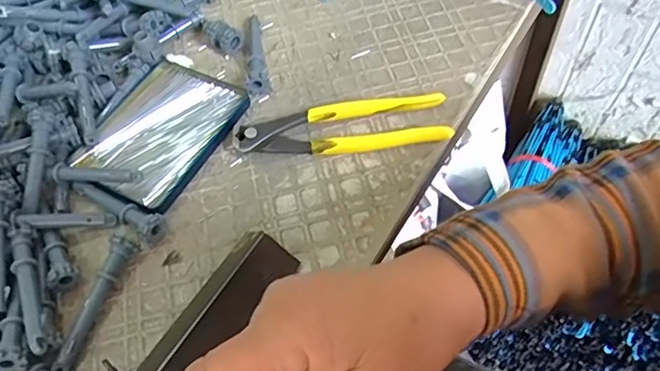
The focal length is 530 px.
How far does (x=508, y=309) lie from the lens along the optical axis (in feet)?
0.73

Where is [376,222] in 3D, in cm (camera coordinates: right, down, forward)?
(3.3, 2.6, 38.0)

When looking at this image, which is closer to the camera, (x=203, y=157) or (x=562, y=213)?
(x=562, y=213)

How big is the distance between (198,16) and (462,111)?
0.840 feet

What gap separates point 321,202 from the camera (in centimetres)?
39.2

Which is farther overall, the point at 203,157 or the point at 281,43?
the point at 281,43

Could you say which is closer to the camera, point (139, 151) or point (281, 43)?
point (139, 151)

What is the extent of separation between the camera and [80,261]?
382 mm

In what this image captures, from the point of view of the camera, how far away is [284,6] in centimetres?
51.6

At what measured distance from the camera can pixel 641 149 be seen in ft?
0.92

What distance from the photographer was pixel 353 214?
1.260 feet

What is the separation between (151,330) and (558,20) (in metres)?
0.72

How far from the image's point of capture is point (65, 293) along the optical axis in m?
0.37

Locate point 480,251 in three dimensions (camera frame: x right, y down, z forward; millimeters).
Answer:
(64, 28, 227)

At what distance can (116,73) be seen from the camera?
47.6cm

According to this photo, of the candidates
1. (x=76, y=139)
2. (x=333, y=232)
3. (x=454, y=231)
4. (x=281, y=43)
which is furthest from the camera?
(x=281, y=43)

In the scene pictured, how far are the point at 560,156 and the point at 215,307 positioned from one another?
0.68 metres

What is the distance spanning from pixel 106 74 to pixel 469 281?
376 mm

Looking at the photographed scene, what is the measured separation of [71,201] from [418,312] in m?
0.32

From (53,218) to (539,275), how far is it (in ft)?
1.07

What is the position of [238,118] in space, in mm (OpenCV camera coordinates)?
(-75, -55, 441)

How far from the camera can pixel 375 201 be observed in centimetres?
38.9

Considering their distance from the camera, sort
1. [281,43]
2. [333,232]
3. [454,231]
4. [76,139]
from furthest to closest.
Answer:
[281,43]
[76,139]
[333,232]
[454,231]
